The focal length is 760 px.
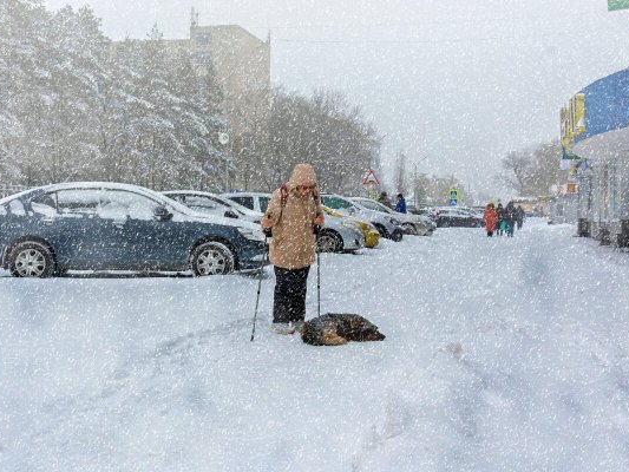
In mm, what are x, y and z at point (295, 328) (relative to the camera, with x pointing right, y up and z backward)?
(-185, -907, -7494)

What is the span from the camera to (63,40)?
4244 centimetres

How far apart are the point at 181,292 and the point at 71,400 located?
4894mm

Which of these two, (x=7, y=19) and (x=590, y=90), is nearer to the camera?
(x=590, y=90)

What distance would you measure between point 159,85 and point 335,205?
113 feet

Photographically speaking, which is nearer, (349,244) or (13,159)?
(349,244)

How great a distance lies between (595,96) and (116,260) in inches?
642

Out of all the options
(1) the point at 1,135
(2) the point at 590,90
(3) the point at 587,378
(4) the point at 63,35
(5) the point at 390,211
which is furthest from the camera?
(4) the point at 63,35

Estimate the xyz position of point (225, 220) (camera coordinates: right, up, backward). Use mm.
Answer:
(-1370, 247, -11846)

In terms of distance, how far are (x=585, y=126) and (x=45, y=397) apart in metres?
21.0

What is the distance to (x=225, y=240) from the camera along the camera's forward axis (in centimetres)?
1167

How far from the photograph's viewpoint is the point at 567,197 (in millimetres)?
70465

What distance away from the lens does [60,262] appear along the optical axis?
445 inches

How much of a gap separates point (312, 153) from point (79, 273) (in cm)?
4529

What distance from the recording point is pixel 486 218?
36.4 m

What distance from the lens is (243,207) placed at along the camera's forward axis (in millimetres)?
15815

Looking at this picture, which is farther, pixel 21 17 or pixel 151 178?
pixel 151 178

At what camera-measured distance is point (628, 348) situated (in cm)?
656

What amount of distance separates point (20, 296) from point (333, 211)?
11579 mm

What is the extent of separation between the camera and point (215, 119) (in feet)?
201

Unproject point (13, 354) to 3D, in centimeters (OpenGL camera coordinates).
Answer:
(-244, -96, -621)

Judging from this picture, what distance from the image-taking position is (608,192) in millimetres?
29017

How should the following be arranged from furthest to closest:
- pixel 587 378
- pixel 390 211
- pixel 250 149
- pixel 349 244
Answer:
pixel 250 149, pixel 390 211, pixel 349 244, pixel 587 378
